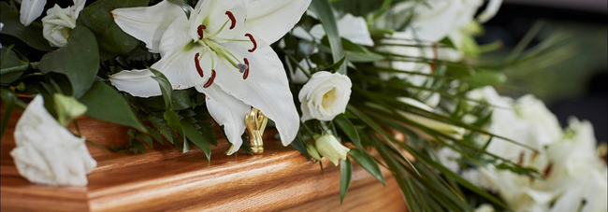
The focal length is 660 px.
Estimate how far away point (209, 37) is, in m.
0.557
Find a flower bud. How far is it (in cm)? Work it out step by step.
Location: (58, 25)
Opposite edges: (50, 45), (67, 7)
Apparent span = sqrt((67 - 50)**2 + (45 - 7)**2) = 42 px
Real span ~ 3.4 cm
Depth = focal length * real span / apparent span = 660 * 3.4 / 42 = 53.4 cm
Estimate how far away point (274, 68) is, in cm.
56.2
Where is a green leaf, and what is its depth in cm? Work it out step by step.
Location: (75, 60)
Opposite edges: (74, 96), (84, 27)
Apparent span = sqrt((84 - 74)**2 + (96 - 27)**2) = 70 px
Real span ~ 5.2 cm
Depth = focal length * real span / apparent span = 660 * 5.2 / 70 = 49.0 cm
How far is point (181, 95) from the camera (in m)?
0.553
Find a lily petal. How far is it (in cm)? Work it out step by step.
Location: (262, 86)
Opposite edges: (229, 42), (296, 133)
Apparent span = sqrt((296 - 229)**2 + (133 - 42)**2) = 113 px
Real span ~ 9.6 cm
Depth = focal length * real span / apparent span = 660 * 9.6 / 113 = 56.1 cm
